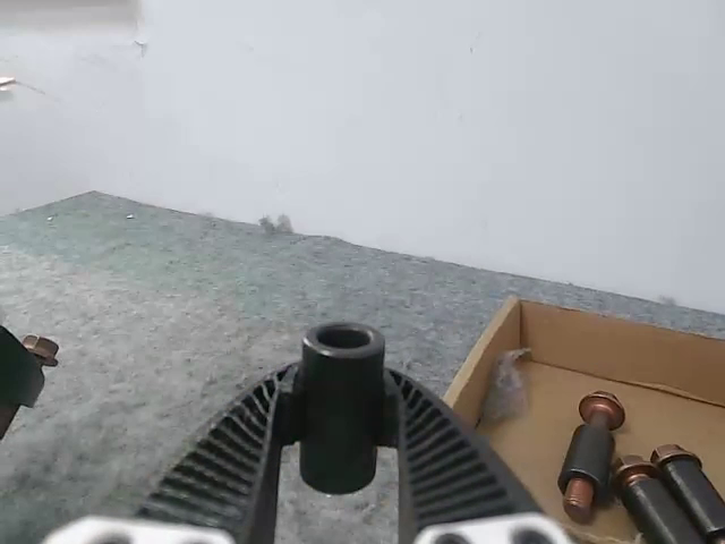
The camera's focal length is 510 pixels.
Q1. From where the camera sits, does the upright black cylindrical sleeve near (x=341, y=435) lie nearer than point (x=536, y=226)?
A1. yes

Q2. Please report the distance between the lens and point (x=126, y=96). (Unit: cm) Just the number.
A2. 63.1

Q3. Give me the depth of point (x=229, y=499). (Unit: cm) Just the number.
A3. 8.3

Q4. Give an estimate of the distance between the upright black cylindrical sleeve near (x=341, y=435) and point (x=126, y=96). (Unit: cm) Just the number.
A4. 63.6

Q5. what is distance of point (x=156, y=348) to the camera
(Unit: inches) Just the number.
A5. 14.0

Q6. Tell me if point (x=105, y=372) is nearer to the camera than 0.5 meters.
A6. yes

